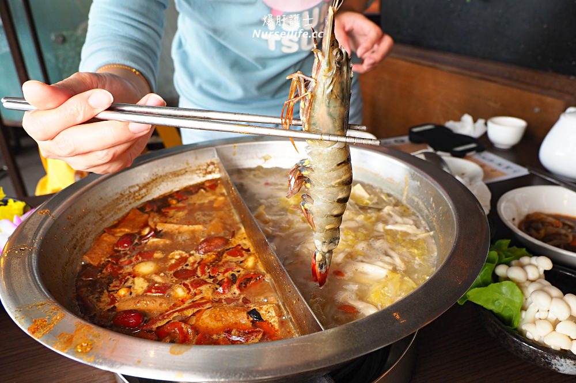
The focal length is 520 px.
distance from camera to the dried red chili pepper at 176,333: 44.6cm
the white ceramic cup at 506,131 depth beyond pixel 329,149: 40.9cm
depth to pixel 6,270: 41.6cm
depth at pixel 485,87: 105.9cm
